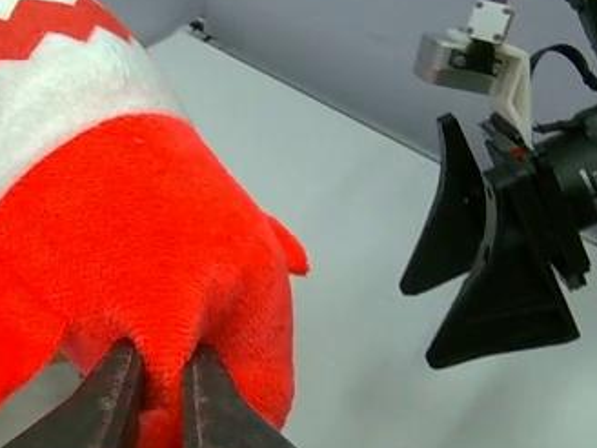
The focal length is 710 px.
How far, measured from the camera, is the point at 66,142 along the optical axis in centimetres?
15.4

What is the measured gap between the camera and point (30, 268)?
0.14 m

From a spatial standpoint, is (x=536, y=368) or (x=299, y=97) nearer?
(x=536, y=368)

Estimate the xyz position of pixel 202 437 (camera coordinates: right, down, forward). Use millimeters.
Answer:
(-12, 27, 88)

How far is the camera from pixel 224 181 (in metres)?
0.16

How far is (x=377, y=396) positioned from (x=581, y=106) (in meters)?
0.36

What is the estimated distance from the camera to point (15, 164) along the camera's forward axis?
153 mm

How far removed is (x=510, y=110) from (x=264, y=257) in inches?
10.94

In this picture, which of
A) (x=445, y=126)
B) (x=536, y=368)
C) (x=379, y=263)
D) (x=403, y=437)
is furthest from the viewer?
(x=379, y=263)

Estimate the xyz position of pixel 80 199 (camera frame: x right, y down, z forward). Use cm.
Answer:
(-4.6, -0.5, 14.8)

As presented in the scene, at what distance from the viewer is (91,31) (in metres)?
0.17

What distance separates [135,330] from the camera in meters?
0.13

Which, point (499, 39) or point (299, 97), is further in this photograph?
point (299, 97)

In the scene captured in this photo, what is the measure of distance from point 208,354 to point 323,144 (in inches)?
27.33

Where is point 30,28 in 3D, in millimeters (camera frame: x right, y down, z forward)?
(-65, -47, 167)

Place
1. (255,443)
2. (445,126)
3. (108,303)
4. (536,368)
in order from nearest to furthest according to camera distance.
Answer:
(255,443) < (108,303) < (445,126) < (536,368)

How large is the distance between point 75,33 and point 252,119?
0.67 m

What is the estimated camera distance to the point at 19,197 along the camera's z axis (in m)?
0.15

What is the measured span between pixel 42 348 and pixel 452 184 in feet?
1.23

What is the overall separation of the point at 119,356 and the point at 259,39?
2.854ft

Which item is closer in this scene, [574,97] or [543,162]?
[543,162]

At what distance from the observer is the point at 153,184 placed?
151mm

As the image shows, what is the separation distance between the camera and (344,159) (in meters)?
0.80
